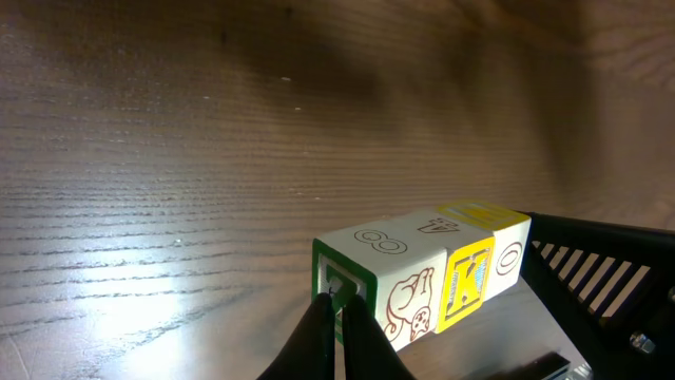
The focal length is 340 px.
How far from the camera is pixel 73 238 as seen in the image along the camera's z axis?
0.160m

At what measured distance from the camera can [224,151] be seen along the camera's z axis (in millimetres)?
185

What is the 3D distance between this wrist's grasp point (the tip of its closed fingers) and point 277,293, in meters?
0.141

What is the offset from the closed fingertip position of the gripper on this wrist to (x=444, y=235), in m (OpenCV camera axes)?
(0.036, -0.018, 0.020)

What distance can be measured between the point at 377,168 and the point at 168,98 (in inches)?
5.32

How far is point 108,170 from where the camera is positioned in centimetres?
16.0

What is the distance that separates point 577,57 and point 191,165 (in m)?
0.361

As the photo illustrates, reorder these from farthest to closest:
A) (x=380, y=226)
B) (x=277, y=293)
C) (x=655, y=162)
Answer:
(x=655, y=162) > (x=277, y=293) > (x=380, y=226)

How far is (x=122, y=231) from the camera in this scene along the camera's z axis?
17.0cm

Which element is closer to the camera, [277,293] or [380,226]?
[380,226]

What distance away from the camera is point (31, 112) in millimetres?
141

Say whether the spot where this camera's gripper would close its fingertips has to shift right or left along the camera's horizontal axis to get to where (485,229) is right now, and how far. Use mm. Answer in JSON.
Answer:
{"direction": "right", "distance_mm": 54}

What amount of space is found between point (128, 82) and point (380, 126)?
0.146 meters

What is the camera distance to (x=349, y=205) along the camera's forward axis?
237 millimetres

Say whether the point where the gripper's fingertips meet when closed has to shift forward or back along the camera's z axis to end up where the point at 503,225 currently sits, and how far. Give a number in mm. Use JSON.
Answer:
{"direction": "forward", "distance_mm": 34}

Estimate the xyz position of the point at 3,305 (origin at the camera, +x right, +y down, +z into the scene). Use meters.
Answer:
(-0.152, 0.052, 0.154)

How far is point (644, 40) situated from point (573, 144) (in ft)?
0.508

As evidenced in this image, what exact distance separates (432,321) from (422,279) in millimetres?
19

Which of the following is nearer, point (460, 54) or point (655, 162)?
point (460, 54)

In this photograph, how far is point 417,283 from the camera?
9.8 cm

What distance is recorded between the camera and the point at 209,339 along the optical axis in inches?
8.27

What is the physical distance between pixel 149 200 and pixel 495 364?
0.421 meters

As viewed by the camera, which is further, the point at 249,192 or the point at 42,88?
the point at 249,192

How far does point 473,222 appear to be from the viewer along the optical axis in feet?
0.426

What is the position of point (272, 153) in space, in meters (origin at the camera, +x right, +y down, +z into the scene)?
(-0.039, -0.021, 0.199)

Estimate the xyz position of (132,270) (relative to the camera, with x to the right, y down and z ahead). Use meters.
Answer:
(-0.108, 0.042, 0.177)

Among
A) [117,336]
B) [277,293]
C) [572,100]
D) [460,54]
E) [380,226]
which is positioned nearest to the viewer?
[380,226]
